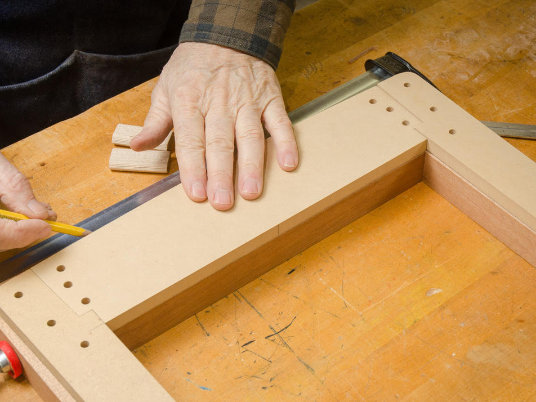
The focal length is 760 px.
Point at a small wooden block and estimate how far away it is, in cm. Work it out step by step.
Location: (139, 160)
Endpoints: (110, 159), (169, 161)
Apparent size = √((169 − 110)² + (161 − 159)²) = 59 px
Actual size ≈ 5.6 cm
Depth = focal length × actual size ÷ apparent size = 760 × 5.6 ÷ 59 = 72.1 cm
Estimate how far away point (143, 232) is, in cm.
61.3
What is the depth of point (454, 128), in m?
0.679
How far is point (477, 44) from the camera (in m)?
0.845
